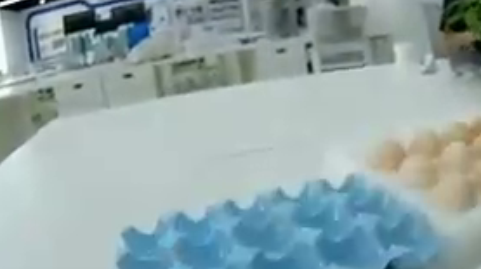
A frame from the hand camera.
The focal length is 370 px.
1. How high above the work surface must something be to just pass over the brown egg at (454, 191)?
roughly 0.047 metres
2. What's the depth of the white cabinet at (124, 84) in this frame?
roughly 2.562 metres
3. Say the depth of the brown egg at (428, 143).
roughly 0.395 metres
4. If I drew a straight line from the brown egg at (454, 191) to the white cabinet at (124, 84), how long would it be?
roughly 2.702 metres
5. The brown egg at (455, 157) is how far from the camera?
roughly 0.352 metres
